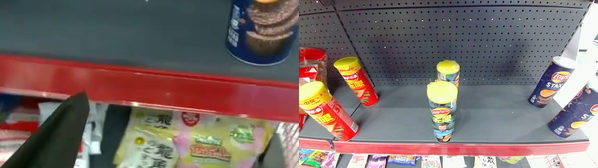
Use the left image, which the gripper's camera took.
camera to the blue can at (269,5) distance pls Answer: About 224 millimeters
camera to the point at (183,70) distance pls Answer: About 270 millimeters
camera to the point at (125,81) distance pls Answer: About 282 millimeters
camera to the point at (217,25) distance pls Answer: About 317 millimeters
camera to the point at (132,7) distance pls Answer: About 361 millimeters
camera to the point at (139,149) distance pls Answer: About 650 millimeters
